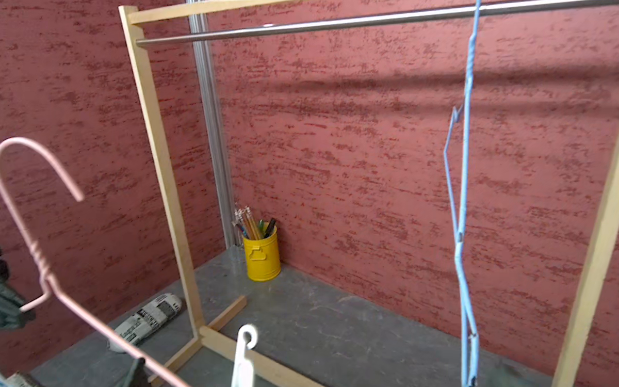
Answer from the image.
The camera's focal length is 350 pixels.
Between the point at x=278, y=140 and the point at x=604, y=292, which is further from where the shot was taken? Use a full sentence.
Of the point at x=604, y=292 and the point at x=278, y=140, the more remote from the camera is the point at x=278, y=140.

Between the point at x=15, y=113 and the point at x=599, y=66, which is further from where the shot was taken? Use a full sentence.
Of the point at x=599, y=66 and the point at x=15, y=113, the more remote from the camera is the point at x=15, y=113.

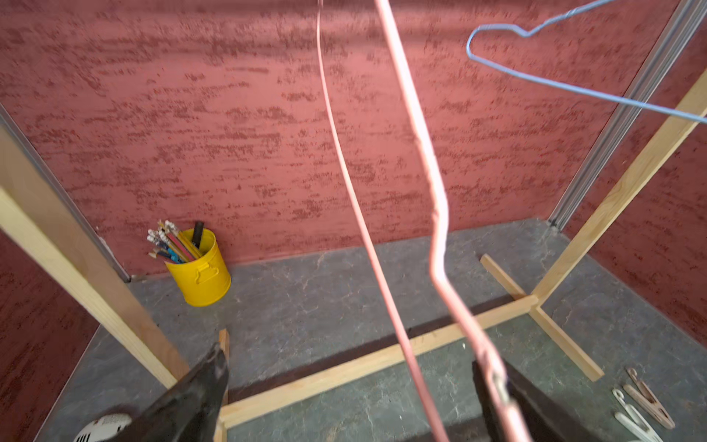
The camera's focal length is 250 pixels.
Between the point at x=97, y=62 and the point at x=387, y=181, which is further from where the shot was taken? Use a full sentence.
Of the point at x=387, y=181 and the point at x=97, y=62, the more remote from the camera is the point at x=387, y=181.

